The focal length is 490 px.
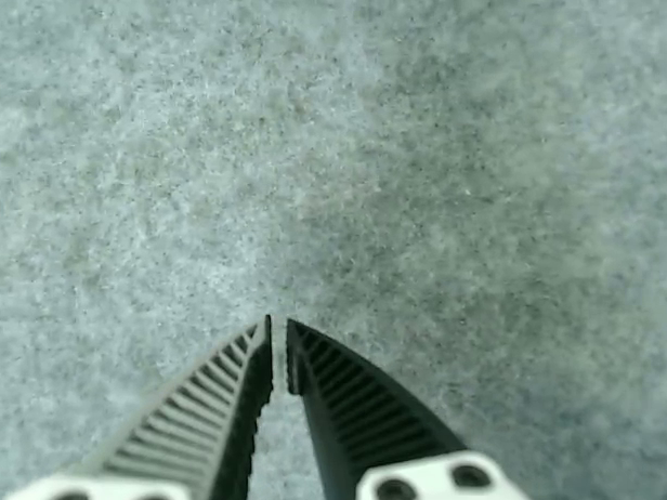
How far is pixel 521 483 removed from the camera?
0.149 metres

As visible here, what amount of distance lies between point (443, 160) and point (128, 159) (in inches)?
4.11

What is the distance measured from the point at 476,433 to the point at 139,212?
129 millimetres

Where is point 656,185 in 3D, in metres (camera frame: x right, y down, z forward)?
(0.100, -0.020, 0.152)

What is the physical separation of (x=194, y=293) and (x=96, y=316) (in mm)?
33

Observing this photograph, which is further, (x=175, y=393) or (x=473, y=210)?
(x=473, y=210)

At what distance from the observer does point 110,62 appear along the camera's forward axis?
0.168 metres

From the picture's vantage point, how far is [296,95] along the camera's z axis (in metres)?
0.162

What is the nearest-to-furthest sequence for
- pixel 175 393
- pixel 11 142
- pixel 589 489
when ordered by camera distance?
pixel 175 393
pixel 589 489
pixel 11 142

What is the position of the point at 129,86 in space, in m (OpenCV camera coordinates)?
(-0.069, -0.056, 0.167)

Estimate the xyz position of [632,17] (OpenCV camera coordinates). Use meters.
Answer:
(0.095, -0.074, 0.157)

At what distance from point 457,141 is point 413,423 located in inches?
3.87

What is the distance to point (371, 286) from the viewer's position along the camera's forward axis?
6.15 inches

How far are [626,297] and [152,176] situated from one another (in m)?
0.156

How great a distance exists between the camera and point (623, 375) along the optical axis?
14.9 centimetres

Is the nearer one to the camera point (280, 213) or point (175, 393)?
point (175, 393)

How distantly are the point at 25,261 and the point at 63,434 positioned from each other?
2.32 inches

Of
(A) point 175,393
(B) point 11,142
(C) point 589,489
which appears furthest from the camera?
(B) point 11,142

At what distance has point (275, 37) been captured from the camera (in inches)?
6.46

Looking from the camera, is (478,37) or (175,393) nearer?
(175,393)

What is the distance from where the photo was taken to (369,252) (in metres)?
0.157

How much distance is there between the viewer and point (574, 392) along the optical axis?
5.89 inches

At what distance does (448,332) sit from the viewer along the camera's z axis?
15.3 cm
